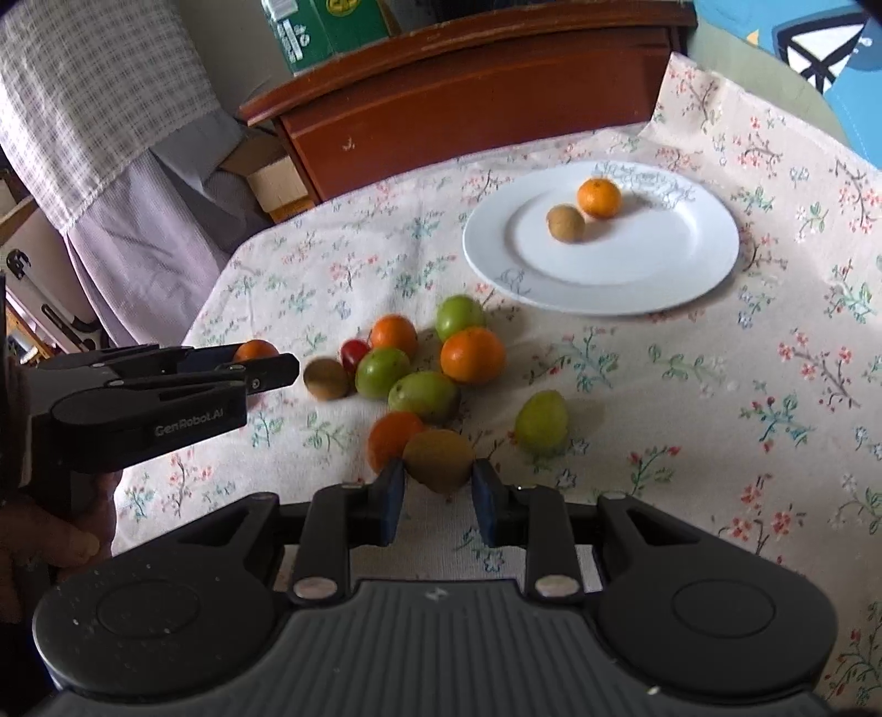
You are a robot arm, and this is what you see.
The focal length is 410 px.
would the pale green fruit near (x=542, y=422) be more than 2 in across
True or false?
False

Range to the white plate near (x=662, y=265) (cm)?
23.1 cm

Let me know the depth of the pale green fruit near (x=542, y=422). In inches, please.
6.8 in

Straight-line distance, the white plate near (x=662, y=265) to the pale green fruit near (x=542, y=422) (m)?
0.147 m

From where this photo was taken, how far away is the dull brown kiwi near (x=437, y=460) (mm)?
142 mm

